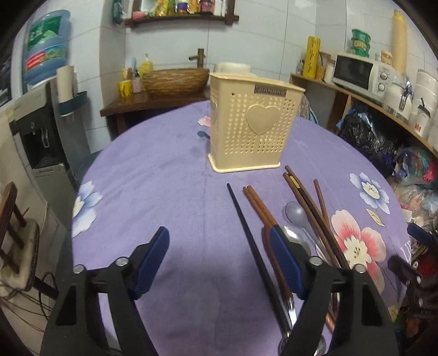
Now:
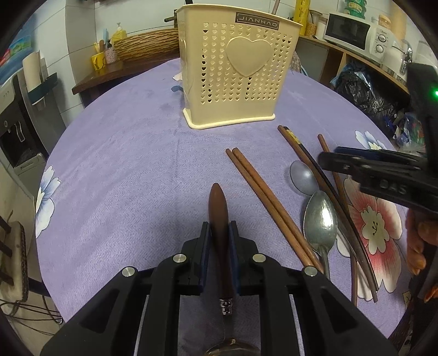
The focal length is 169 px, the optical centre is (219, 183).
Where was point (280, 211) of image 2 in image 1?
hidden
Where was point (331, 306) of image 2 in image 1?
on the gripper
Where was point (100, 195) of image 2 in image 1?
[142, 212]
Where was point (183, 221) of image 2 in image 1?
[208, 237]
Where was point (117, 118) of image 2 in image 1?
[152, 153]
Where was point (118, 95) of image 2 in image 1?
[151, 130]
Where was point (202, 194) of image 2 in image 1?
[224, 221]
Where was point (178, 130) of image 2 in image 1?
[205, 171]
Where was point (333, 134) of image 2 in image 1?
[328, 178]
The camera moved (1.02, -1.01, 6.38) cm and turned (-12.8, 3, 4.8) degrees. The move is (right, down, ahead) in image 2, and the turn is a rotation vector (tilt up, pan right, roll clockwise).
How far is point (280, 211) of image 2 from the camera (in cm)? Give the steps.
In image 1: hidden, so can't triangulate
Estimated depth ~ 13.8 cm
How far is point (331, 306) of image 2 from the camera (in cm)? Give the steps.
In image 1: it moves with the camera, so can't triangulate
Estimated depth ~ 4.3 cm
